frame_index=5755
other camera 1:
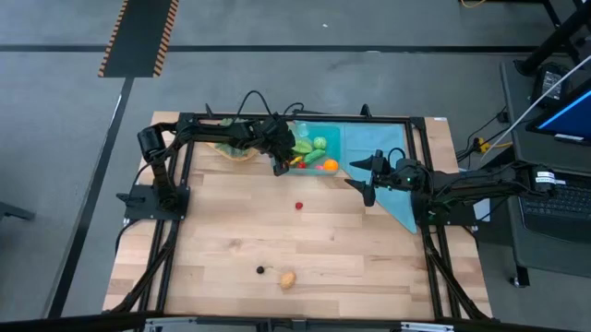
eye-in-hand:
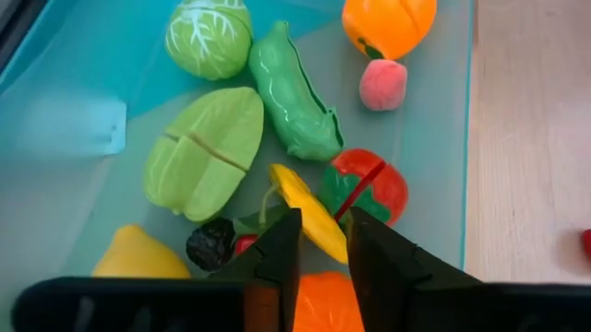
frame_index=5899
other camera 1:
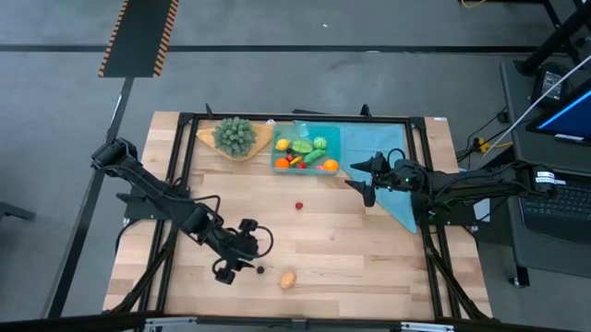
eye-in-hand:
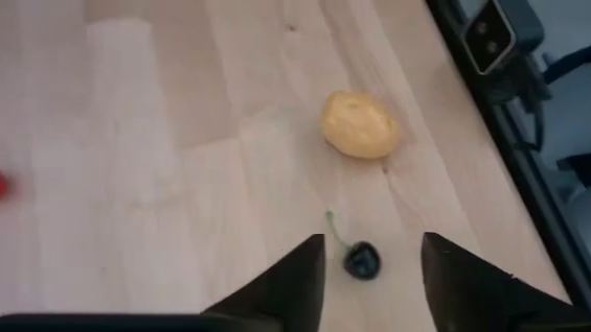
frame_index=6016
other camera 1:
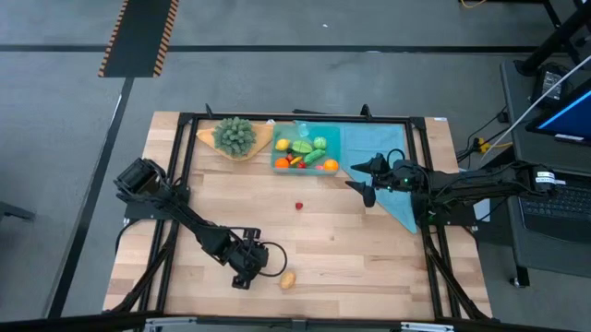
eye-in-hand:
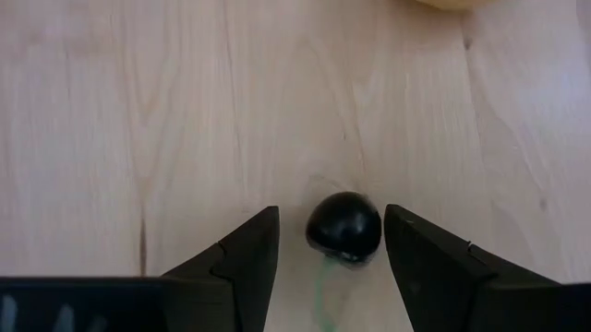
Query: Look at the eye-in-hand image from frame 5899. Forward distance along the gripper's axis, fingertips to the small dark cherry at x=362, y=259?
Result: Moving straight along its axis, the tool tip reaches the level of the small dark cherry at x=362, y=259 after 0.095 metres.
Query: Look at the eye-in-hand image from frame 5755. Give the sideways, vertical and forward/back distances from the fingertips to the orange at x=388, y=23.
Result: Using the gripper's own axes, the move from the fingertips to the orange at x=388, y=23 is 0.040 metres right, 0.075 metres up and 0.087 metres forward.
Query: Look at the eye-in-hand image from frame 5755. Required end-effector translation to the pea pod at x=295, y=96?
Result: The end effector reaches the pea pod at x=295, y=96 with its fingertips after moving 0.012 metres left, 0.038 metres up and 0.063 metres forward.
